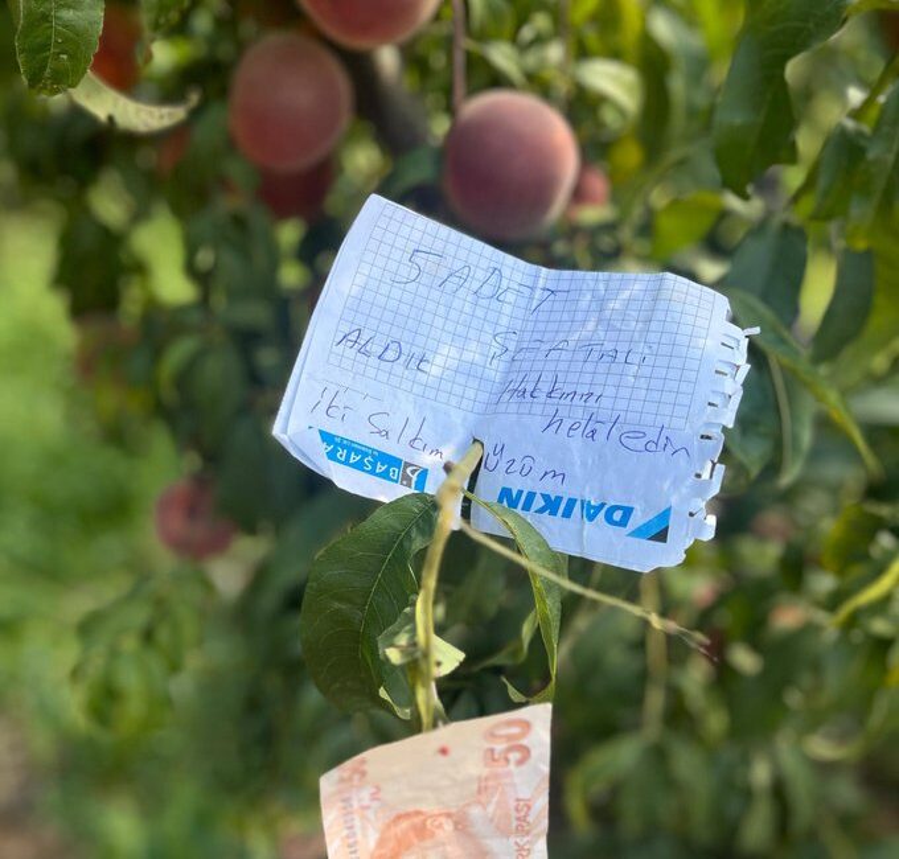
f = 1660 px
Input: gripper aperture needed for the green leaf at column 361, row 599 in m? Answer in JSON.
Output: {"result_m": 0.030}
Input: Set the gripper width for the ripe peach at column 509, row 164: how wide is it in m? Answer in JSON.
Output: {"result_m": 0.068}
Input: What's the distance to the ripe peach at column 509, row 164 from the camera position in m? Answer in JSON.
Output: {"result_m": 0.734}
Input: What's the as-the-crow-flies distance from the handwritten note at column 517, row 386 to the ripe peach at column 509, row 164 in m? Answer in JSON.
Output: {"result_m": 0.210}
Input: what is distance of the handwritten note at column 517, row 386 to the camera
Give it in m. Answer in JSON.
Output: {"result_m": 0.551}
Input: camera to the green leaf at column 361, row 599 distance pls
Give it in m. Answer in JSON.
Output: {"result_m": 0.524}
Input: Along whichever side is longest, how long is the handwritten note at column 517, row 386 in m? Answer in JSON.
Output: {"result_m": 0.139}
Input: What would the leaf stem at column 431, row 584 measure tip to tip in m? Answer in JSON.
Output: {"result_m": 0.085}
